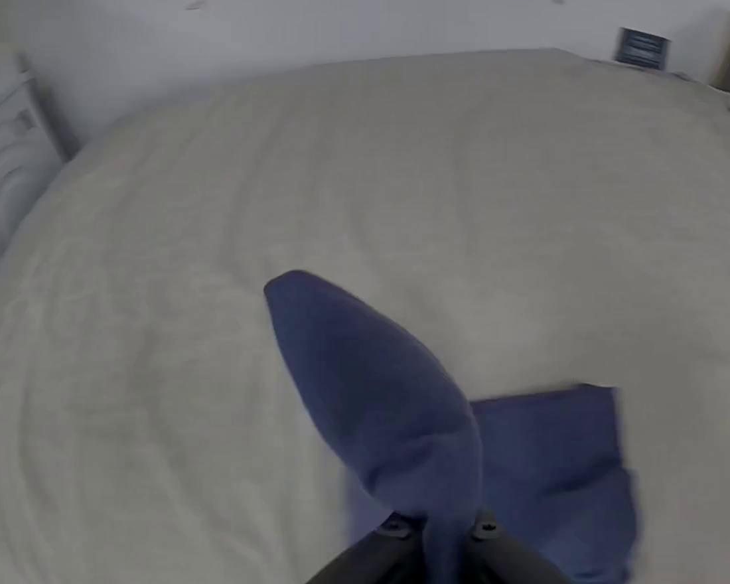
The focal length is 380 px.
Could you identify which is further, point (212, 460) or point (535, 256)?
point (535, 256)

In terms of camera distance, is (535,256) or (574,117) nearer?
(535,256)

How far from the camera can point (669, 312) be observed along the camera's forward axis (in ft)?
1.02

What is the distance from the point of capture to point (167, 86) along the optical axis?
1.00 m

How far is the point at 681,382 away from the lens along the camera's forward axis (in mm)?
266

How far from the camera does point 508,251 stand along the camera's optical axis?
0.39 meters

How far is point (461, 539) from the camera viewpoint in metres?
0.08

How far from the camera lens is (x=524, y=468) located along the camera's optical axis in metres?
0.24

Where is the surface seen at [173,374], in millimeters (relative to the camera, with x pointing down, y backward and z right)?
(79, -363, -204)

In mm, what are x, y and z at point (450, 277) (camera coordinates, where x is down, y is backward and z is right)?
(-15, -377, 86)

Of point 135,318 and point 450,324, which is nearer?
point 450,324

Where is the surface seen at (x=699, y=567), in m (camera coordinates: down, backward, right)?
(0.227, -0.162, 0.268)

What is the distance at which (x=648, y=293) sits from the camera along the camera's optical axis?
1.083 ft

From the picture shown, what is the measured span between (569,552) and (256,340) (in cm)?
33.6

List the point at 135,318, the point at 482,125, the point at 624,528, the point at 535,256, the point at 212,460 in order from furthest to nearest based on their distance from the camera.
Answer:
the point at 482,125
the point at 135,318
the point at 535,256
the point at 212,460
the point at 624,528

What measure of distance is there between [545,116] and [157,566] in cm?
81.7

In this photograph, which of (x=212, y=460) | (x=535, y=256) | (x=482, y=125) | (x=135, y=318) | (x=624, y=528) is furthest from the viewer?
(x=482, y=125)

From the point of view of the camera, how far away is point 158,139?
2.513 feet

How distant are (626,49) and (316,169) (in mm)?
1045

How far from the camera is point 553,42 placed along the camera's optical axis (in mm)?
855

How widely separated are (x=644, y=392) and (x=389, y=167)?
0.42 m

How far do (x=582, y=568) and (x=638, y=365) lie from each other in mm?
199

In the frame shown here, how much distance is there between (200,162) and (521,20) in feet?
2.94
